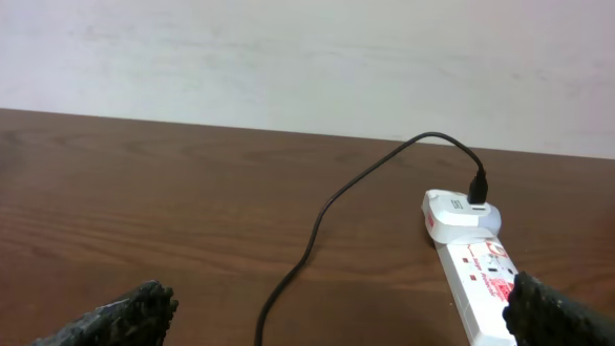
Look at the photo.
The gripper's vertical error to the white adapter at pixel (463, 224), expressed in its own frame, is 9.6 centimetres down.
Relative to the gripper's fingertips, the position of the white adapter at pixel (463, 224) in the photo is higher.
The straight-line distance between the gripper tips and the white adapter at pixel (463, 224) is 26.2 centimetres.
